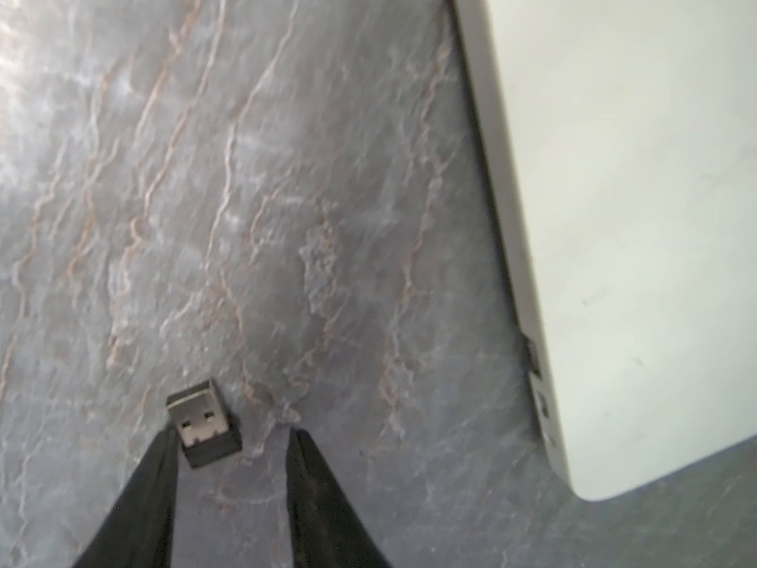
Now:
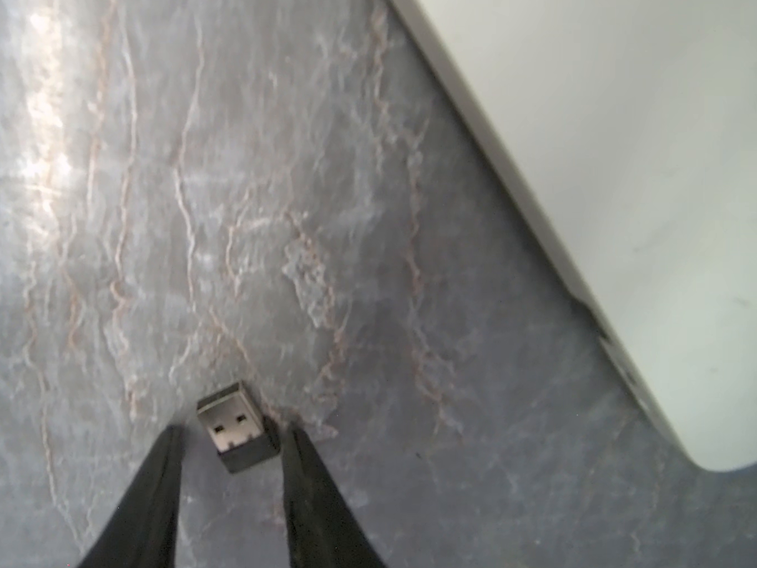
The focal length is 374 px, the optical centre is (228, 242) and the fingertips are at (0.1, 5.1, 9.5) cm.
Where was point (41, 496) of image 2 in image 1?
out of view
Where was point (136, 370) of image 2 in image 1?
[128, 315]
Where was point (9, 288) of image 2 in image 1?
[21, 195]
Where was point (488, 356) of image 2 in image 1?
[441, 372]
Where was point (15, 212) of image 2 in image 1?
[57, 117]
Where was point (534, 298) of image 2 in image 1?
[489, 330]
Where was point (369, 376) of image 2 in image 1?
[343, 369]
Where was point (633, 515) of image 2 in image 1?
[508, 535]
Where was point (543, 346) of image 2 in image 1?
[485, 374]
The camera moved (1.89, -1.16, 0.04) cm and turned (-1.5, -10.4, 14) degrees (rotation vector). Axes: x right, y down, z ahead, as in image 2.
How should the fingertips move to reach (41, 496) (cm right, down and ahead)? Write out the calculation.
Same point in image 1: out of view, so can't triangulate
Depth by eye ~ 10.1 cm
Right of the camera ~ -5.1 cm
Down from the camera ~ 6.4 cm
Offset = (right, down, depth) - fingertips = (-5.1, 6.4, 10.1) - (0.1, 5.1, 9.5) = (-5.2, 1.3, 0.6) cm
Between the fingers? no
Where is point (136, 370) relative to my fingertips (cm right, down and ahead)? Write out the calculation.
Same point in image 1: (128, 315)
Lens distortion: small
With the camera's turn undone = (128, 315) rotated by (1.5, 10.4, -14) degrees = (216, 316)
Shift in x = 216 - 136 = 80 px
Pixels from centre = 216 - 228 = -12 px
Depth = (focal length * move right - pixels from centre * move ahead) / shift = (374 * 1.89 - (-12) * 0.04) / 80 = (706.86 - (-0.48)) / 80 = 707.34 / 80 = 8.8 cm
Right of the camera ~ -2.2 cm
Down from the camera ~ 2.8 cm
Offset = (right, down, depth) - fingertips = (-2.2, 2.8, 8.8) - (0.1, 5.1, 9.5) = (-2.3, -2.3, -0.7) cm
Between the fingers? no
